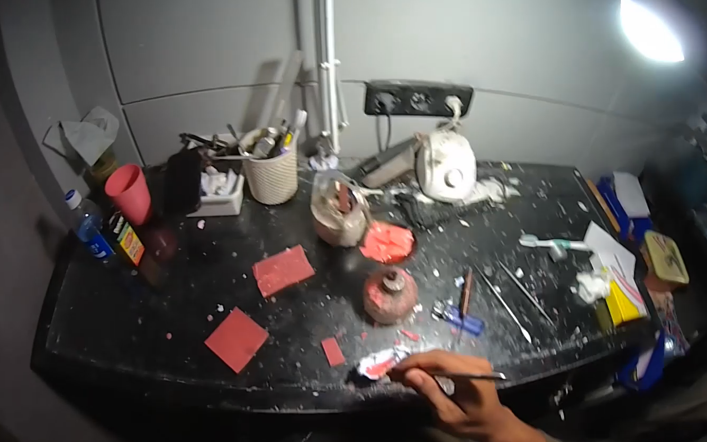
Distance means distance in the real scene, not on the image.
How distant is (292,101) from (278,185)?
0.560ft

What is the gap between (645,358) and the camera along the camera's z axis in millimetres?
450

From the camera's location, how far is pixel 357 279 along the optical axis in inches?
19.59

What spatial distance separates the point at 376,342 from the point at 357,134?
1.352 ft

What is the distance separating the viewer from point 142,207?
0.502m

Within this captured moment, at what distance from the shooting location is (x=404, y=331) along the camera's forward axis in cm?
44.1

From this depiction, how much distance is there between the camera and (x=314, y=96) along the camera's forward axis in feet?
1.910

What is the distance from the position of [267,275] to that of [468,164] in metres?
0.407

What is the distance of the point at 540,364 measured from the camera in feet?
1.308

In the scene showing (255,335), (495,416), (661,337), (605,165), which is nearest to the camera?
(495,416)

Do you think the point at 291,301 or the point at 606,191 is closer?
the point at 291,301

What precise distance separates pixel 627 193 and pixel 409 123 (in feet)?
2.366

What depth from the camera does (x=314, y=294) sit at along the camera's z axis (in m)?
0.473

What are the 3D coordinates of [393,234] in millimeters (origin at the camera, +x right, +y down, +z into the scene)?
(52, 18, 419)

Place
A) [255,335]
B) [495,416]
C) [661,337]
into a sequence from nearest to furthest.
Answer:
[495,416], [255,335], [661,337]

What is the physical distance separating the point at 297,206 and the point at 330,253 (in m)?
0.115

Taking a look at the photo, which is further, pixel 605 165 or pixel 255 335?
pixel 605 165

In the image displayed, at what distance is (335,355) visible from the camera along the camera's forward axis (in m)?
0.411

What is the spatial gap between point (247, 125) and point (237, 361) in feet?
1.436

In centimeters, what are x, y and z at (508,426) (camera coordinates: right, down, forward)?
(16.0, 22.7, 27.2)

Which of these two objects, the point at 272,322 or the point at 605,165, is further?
the point at 605,165

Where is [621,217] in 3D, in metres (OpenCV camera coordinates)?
(0.751, -0.006, 0.690)

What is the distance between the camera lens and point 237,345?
40.9 cm
